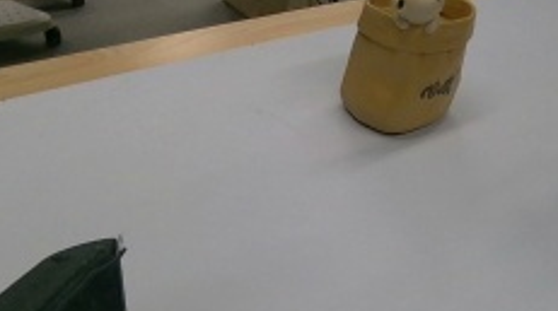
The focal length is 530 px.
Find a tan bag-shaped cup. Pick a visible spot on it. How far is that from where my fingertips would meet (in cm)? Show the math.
Where the fingertips would meet: pixel (344, 265), depth ~ 11.4 cm
Tan bag-shaped cup: pixel (404, 68), depth ~ 33.2 cm
Forward = object depth - fingertip depth = 33.2 - 11.4 = 21.8 cm
Right of the fingertips ~ 5.6 cm
Down from the fingertips ~ -11.1 cm
Straight-line distance = sqrt(forward**2 + right**2 + down**2) = sqrt(21.8**2 + 5.6**2 + (-11.1)**2) = 25.1 cm
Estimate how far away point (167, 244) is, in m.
0.274
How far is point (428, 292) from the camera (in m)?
0.261
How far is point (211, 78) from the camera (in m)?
0.409
